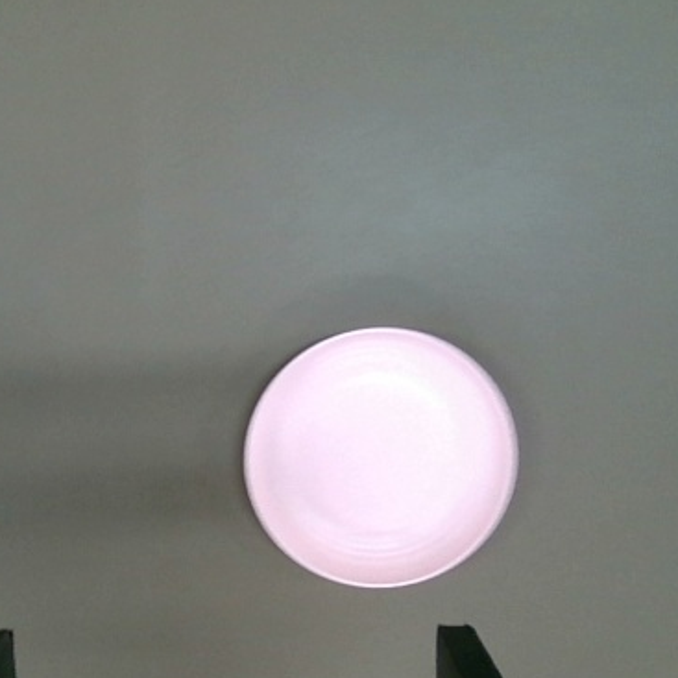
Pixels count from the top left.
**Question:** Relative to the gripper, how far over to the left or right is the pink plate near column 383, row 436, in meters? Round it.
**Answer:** right by 0.10 m

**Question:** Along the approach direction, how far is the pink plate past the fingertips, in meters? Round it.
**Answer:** around 0.38 m

